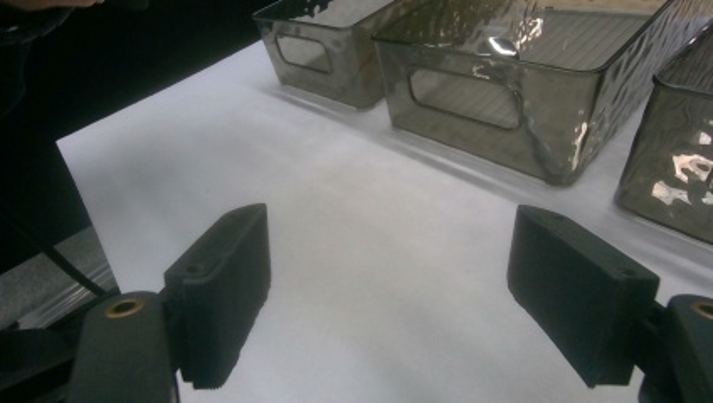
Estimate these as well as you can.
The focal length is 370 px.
Please compare the point at 54,183 and the point at 639,333 and say which is nearer to the camera. -> The point at 639,333.
Could you estimate how far the point at 182,153 is from the camera? -> 358 millimetres.
Quick one: depth of the point at 303,363? -> 182 millimetres.
Which of these two is further from the camera: the point at 113,37, the point at 461,333? -> The point at 113,37.
Quick one: depth of the point at 163,314? -> 63 millimetres.
Report the point-to-point distance between the point at 54,183 and the point at 113,37. -> 488 millimetres.
